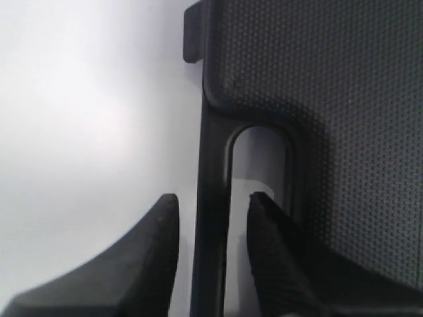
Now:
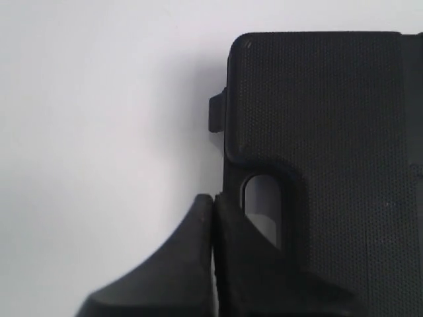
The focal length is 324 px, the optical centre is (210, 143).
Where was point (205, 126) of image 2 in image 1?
[178, 52]
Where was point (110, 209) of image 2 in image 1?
[48, 166]
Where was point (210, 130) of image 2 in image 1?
[185, 59]
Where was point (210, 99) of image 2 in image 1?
[185, 11]
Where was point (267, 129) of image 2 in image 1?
[271, 54]
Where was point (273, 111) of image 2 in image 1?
[282, 25]
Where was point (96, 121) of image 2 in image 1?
[22, 41]
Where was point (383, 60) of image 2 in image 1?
out of view
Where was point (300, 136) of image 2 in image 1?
[324, 67]
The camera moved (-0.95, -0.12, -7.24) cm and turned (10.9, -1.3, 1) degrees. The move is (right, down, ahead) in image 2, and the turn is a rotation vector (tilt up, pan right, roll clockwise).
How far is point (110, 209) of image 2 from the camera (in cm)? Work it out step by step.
Match in image 1: (48, 166)
Lens distortion: small
Corrected for the turn = (48, 166) rotated by (-10.9, 1.3, -1) degrees = (53, 232)
Disparity in x = 53 - 110 = -57 px
Pixels from centre = 53 - 210 = -157 px
Depth = (focal length · move right - pixels from centre · move ahead) / disparity = (324 · (-0.95) - (-157) · (-7.24)) / (-57) = (-307.8 - 1136.68) / (-57) = -1444.48 / (-57) = 25.3 cm
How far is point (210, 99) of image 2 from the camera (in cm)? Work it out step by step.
Match in image 1: (185, 11)
Lens distortion: small
Corrected for the turn = (185, 11) rotated by (-10.9, 1.3, -1) degrees = (192, 79)
Disparity in y = 79 - 99 = -20 px
Pixels from centre = 79 - 143 = -64 px
Depth = (focal length · move down - pixels from centre · move ahead) / disparity = (324 · (-0.12) - (-64) · (-7.24)) / (-20) = (-38.88 - 463.36) / (-20) = -502.24 / (-20) = 25.1 cm
